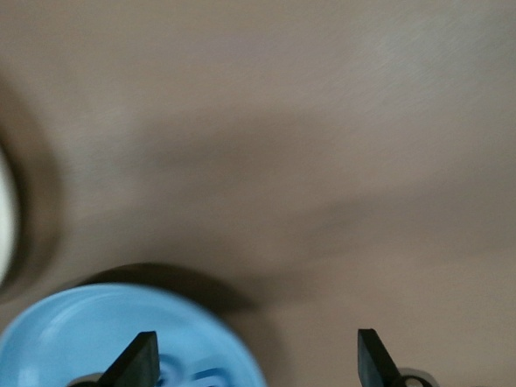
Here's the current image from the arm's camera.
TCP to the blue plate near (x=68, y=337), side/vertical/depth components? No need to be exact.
141 mm left; 39 mm down; 74 mm forward
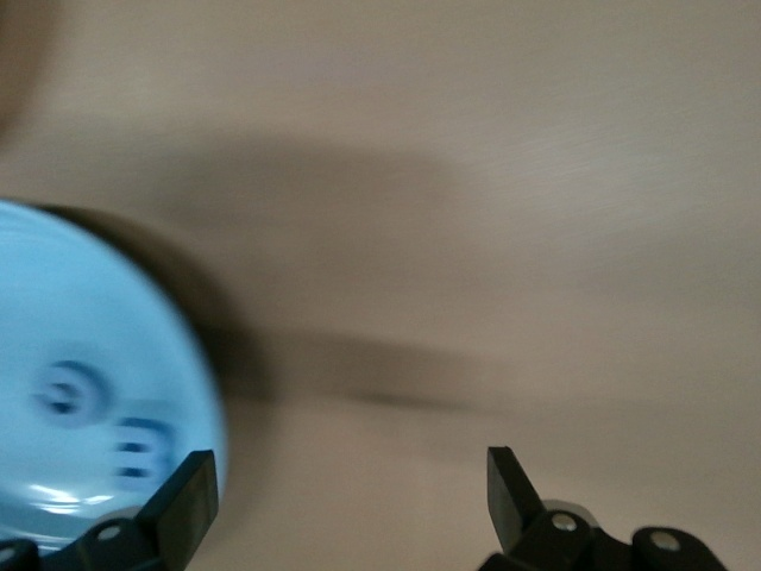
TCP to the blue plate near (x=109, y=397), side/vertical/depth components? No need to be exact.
113 mm left; 4 mm up; 46 mm forward
